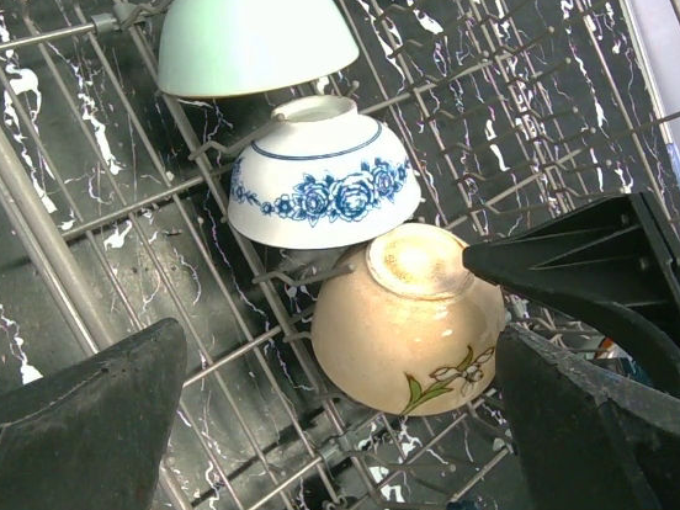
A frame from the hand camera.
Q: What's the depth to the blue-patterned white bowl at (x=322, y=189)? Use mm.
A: 275 mm.
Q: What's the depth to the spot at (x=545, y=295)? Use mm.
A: 224 mm.
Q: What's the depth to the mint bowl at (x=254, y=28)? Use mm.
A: 269 mm.
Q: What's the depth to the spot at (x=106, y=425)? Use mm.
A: 100 mm.
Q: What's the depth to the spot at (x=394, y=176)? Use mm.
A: 288 mm.
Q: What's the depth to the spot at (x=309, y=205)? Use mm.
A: 276 mm.
